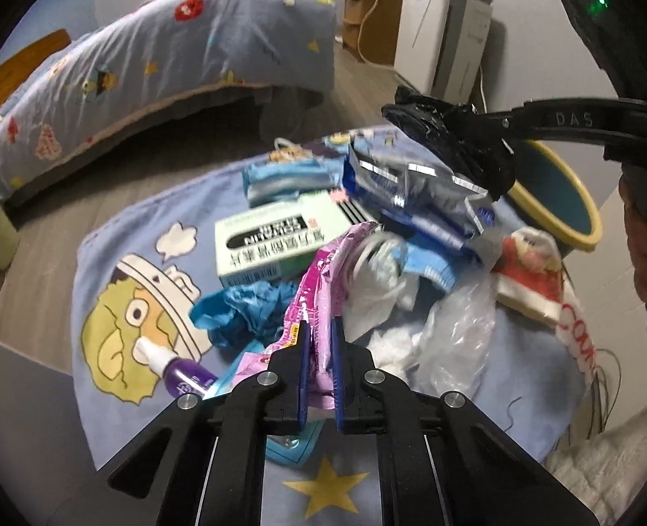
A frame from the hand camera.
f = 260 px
So how far away from us is the folded blue face mask at <279, 183> in this picture?

225 millimetres, roughly.

How far does the crumpled blue glove at <246, 314> lie from the point of view of this shot?

It's roughly 157 millimetres from the lens.

I need to know which of the blue cartoon cloth at <124, 289> and the small purple bottle at <178, 369> is farther from the camera.

The blue cartoon cloth is the farther one.

Along the viewing direction, how far away is pixel <380, 214>?

Roughly 206 millimetres from the viewpoint.

What's the range from the camera to pixel <225, 110>?

817 millimetres.

